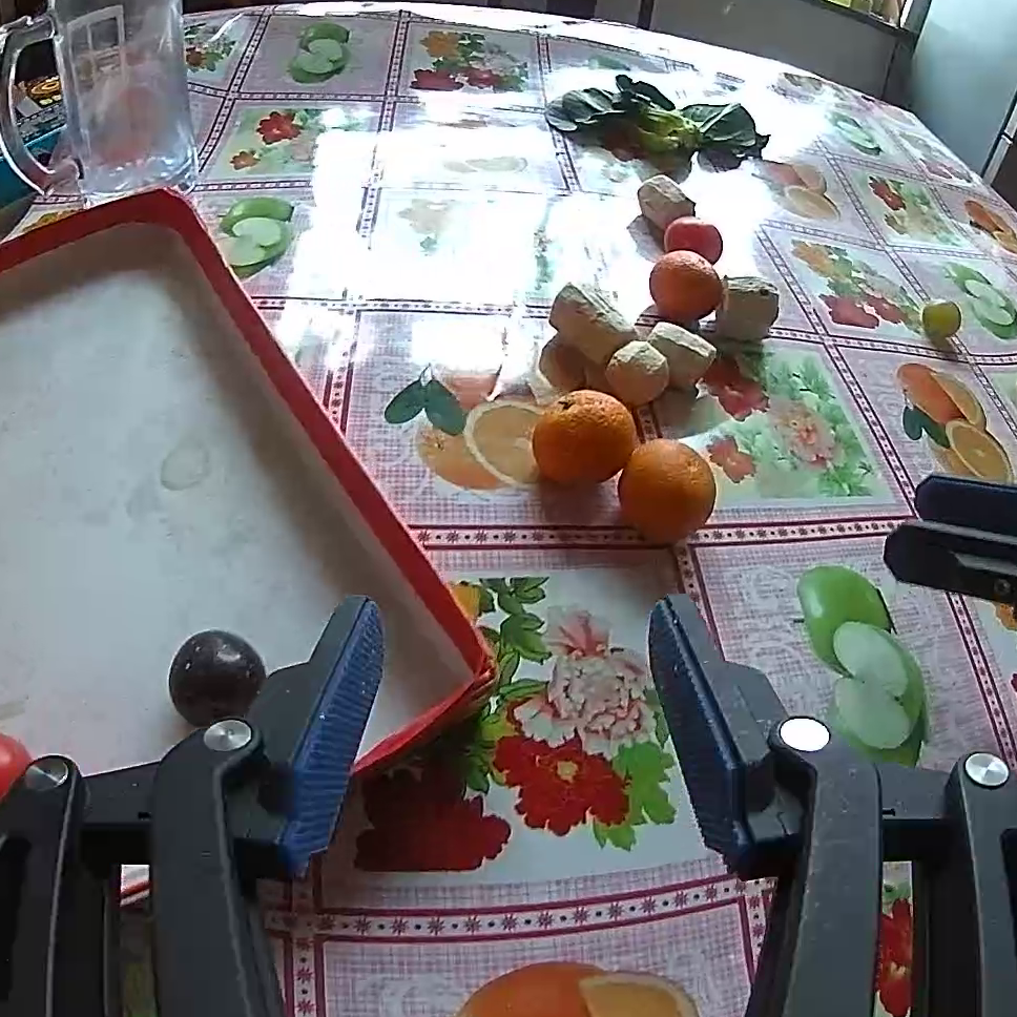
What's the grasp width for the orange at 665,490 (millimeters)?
Maybe 33 millimeters.
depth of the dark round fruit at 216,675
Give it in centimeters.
The dark round fruit at 216,675 sits about 14.7 centimeters away.
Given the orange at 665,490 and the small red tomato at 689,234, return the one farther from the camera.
The small red tomato, I'd say.
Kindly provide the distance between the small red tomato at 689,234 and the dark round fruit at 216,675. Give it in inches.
approx 11.9 inches
